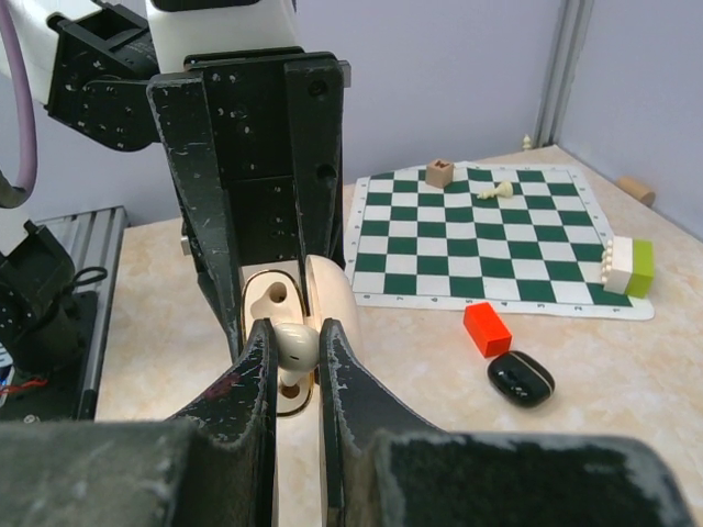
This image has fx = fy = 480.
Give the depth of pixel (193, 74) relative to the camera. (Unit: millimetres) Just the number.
172
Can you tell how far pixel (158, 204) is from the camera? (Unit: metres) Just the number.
0.743
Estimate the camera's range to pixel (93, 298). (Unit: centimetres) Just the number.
54.5
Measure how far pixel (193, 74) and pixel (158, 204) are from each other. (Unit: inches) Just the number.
24.6
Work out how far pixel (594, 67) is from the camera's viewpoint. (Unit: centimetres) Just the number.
74.0
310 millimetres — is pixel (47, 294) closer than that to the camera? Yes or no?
no
